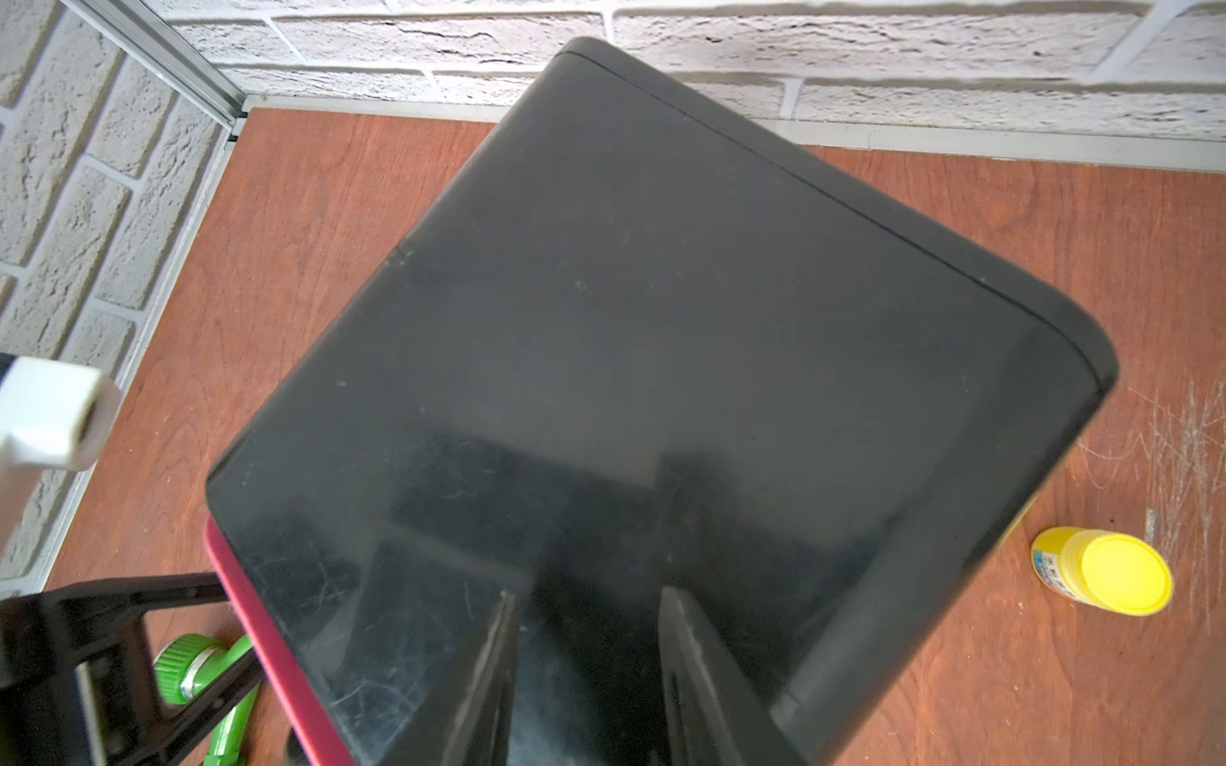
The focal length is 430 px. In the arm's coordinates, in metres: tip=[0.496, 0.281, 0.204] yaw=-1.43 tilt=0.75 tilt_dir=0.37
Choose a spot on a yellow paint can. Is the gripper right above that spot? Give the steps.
Yellow paint can: pixel (1100, 567)
Going straight down, the gripper lands at: (605, 614)
Gap right in the picture: about 0.206 m
Gap up in the picture: about -0.001 m
Picture right, in the arm's axes = (cos(yaw), sin(yaw)) = (cos(-1.43), sin(-1.43)) = (0.140, -0.990)
Picture up, in the arm's axes = (-sin(yaw), cos(yaw)) = (0.990, 0.140)
Move = gap right * picture right + gap up * picture up = 0.206 * (0.140, -0.990) + (-0.001) * (0.990, 0.140) = (0.028, -0.204) m
Goal = tip + move = (0.496, 0.281) + (0.028, -0.204) = (0.524, 0.077) m
Length of the move = sqrt(0.028^2 + (-0.204)^2) = 0.206 m
Lined up (within 0.02 m)? 0.206 >= 0.02, so no
